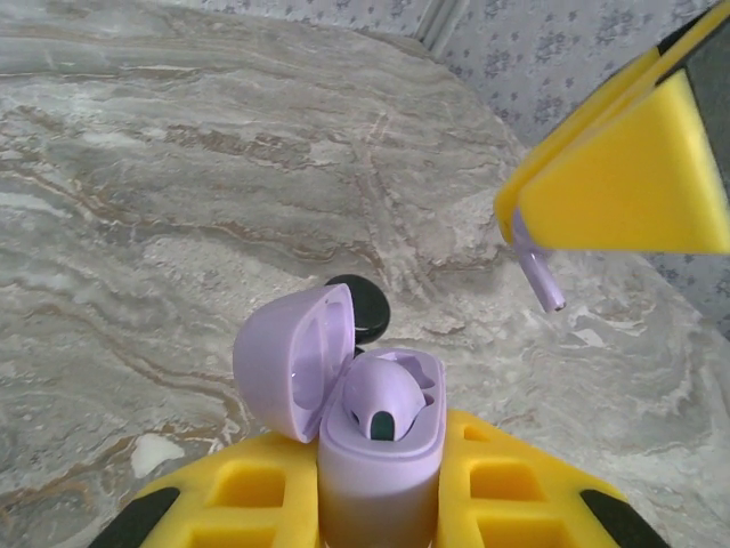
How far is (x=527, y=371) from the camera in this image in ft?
1.127

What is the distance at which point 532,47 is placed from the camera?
2.205ft

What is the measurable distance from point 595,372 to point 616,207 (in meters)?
0.335

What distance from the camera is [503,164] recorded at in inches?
22.01

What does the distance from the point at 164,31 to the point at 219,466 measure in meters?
0.473

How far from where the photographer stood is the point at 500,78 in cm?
71.9

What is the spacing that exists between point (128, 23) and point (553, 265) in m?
0.468

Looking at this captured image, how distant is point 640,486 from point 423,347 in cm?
18.8

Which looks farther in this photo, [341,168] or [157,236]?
[341,168]

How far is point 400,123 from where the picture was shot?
0.508m

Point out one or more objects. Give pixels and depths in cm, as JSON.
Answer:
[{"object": "open charging case", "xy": [371, 457], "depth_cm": 6.4}]

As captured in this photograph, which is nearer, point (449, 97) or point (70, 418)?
point (70, 418)

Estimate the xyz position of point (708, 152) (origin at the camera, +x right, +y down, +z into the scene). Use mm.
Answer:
(61, -22, 80)

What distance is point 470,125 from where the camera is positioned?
1.944 ft

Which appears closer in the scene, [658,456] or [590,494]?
[590,494]

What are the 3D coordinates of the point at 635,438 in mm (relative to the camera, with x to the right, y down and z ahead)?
(209, 129, 349)

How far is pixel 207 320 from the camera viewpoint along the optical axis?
256mm

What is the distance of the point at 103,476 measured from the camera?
190 millimetres
